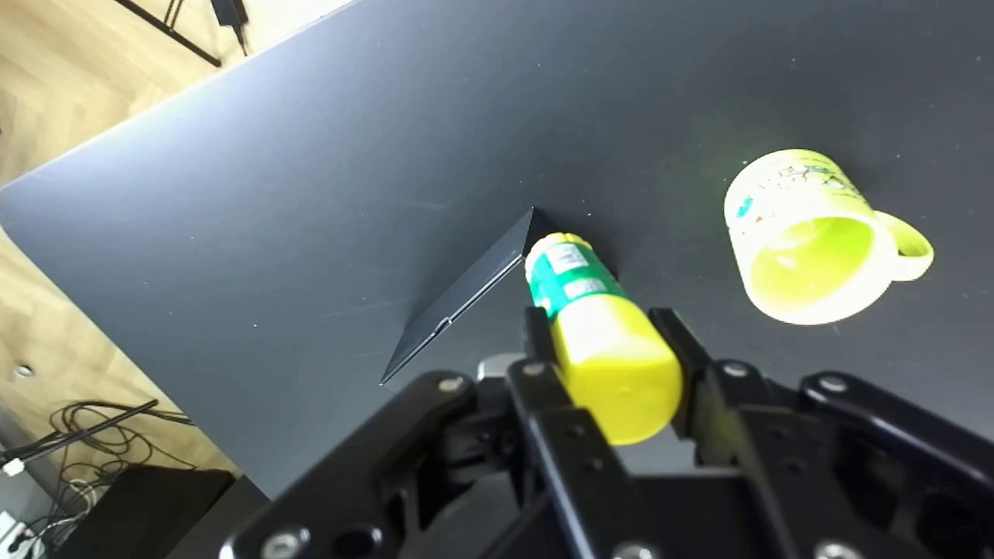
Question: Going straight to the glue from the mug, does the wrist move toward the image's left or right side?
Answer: left

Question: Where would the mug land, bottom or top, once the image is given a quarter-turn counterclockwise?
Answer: top

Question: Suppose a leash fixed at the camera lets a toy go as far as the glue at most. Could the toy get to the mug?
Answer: no

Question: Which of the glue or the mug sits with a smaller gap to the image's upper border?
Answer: the mug

